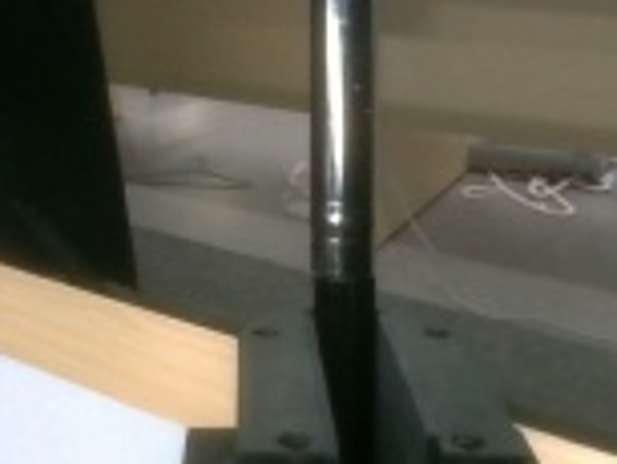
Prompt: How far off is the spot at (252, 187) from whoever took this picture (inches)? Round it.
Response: The depth is 91 inches.

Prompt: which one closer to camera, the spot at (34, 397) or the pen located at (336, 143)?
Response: The pen located at (336, 143).

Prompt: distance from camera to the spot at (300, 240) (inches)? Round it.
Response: The camera is 80 inches from the spot at (300, 240).

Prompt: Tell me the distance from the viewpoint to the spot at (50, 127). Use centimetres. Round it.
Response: It's about 135 centimetres away.

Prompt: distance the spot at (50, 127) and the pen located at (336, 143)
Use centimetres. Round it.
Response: Around 134 centimetres.

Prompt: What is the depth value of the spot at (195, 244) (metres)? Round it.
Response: Estimated at 2.07 metres.

